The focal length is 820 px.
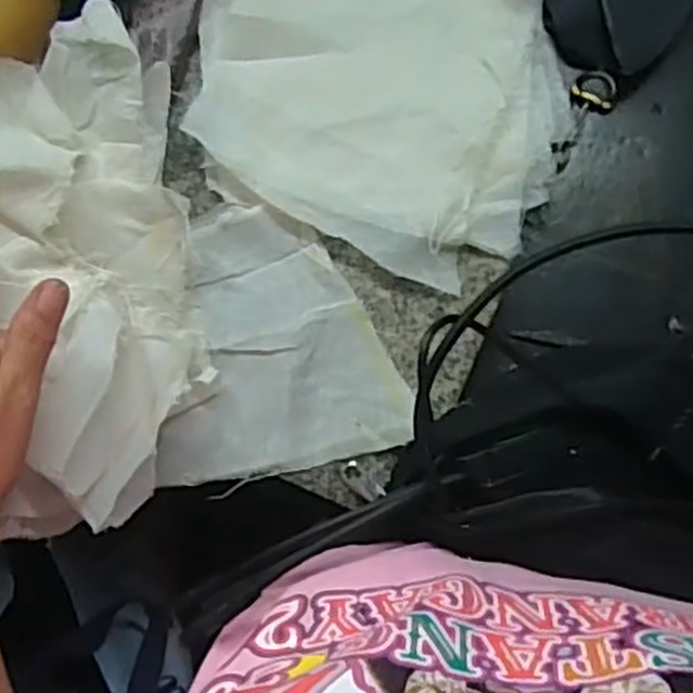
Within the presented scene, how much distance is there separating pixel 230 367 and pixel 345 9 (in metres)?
0.208

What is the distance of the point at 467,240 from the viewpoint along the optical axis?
1.470 feet

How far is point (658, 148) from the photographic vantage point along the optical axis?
19.22 inches

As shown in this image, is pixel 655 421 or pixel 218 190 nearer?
pixel 655 421

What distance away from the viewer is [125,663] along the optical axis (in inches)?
22.71

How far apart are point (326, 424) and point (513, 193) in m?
0.158

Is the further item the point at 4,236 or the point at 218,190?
the point at 218,190

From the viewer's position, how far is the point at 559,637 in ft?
1.037

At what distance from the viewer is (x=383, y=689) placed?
0.280m

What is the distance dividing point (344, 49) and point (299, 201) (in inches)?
3.53

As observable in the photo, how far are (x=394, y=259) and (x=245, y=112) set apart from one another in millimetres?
116

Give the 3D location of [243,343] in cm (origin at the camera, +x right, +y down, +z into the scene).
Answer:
(-5.8, -0.2, 44.9)

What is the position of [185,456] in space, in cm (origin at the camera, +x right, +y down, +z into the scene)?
(-9.0, 6.1, 45.1)

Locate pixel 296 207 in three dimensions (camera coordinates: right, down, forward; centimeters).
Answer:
(-2.8, -7.5, 44.7)

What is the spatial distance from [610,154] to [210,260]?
0.758ft

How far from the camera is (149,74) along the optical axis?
1.412 ft

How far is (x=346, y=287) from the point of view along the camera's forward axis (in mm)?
454

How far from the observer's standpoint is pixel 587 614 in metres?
0.331

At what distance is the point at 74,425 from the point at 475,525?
7.46 inches

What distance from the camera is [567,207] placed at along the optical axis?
0.478m
